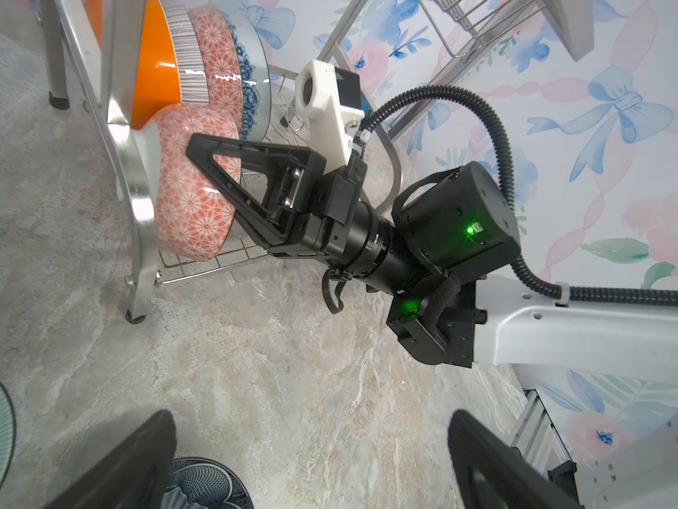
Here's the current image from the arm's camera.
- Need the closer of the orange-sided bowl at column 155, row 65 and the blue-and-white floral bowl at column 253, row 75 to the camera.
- The orange-sided bowl.
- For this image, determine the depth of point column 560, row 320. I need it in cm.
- About 22.9 centimetres.
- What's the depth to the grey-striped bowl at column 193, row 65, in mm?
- About 229 millimetres.
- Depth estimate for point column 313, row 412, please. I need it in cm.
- About 32.4 centimetres.
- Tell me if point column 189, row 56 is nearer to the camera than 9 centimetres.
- No.
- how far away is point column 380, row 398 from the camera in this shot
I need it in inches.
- About 15.6 inches.
